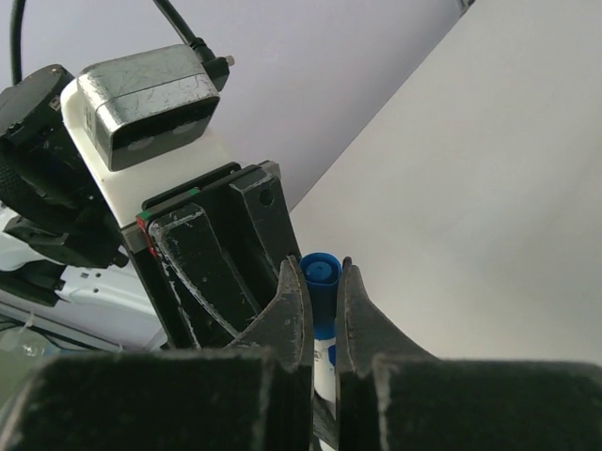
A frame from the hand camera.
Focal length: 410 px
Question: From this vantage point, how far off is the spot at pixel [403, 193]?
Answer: It's about 64.2 centimetres away.

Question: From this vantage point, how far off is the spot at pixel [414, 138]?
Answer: It's about 69.7 centimetres away.

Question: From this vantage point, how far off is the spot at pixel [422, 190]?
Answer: It's about 62.1 centimetres away.

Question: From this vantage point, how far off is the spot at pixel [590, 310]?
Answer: It's about 39.6 centimetres away.

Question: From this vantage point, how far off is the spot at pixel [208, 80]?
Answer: It's about 15.1 centimetres away.

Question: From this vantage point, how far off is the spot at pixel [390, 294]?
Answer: It's about 55.5 centimetres away.

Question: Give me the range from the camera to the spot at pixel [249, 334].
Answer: Approximately 8.5 centimetres.

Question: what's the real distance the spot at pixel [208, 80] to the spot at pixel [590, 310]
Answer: approx 43.7 centimetres

